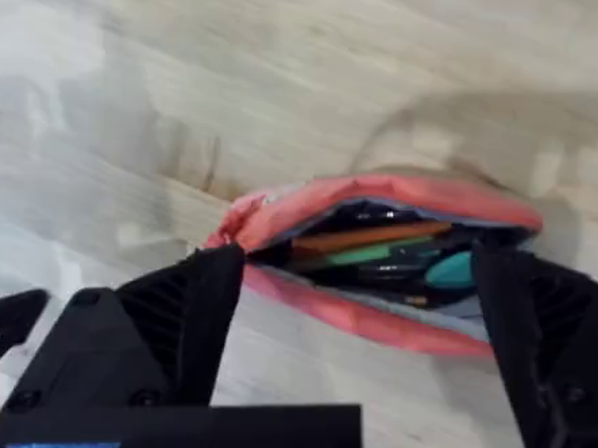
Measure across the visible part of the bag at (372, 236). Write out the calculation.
Actual size ≈ 10.1 cm
Endpoints: (341, 328), (394, 173)
Size in the image = √((394 - 341)² + (328 - 173)²) = 164 px
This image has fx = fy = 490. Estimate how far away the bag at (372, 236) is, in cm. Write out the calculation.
Depth = focal length · actual size / size in the image = 490 · 10.1 / 164 = 30.2 cm
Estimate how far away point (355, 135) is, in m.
0.374
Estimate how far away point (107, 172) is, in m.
0.408
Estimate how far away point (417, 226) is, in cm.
33.9
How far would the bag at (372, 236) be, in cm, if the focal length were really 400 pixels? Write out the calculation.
Depth = focal length · actual size / size in the image = 400 · 10.1 / 164 = 24.6 cm
